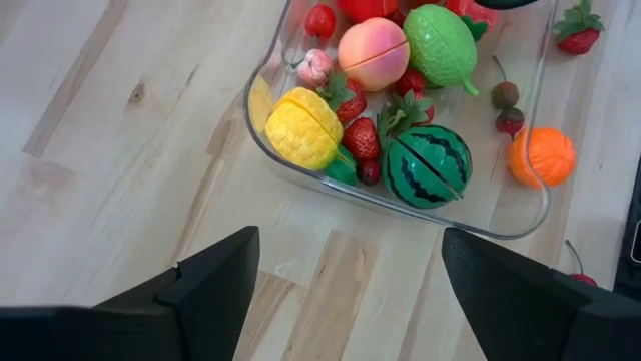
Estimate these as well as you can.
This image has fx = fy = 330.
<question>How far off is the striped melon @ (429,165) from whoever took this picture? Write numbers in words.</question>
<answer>Twenty-two centimetres.</answer>
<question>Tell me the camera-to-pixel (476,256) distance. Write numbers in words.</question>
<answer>Nine centimetres.</answer>
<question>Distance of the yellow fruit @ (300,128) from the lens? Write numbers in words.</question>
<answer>Twenty-one centimetres.</answer>
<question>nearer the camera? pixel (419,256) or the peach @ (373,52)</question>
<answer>The peach @ (373,52).</answer>
